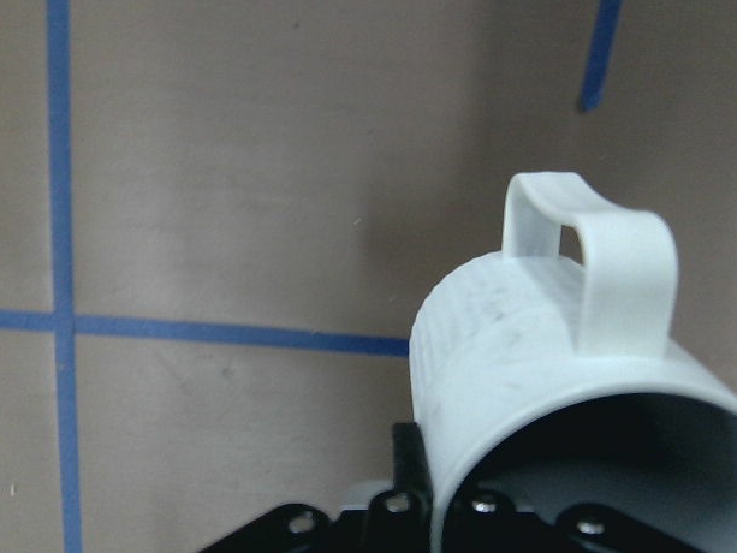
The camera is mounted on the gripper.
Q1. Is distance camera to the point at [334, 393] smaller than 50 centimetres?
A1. yes

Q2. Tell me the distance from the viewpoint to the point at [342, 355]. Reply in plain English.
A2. It's about 29.5 centimetres away.

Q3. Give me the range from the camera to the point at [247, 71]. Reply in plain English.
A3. It's 25.8 centimetres away.

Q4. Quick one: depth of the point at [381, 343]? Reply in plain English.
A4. Somewhere near 29.4 centimetres.

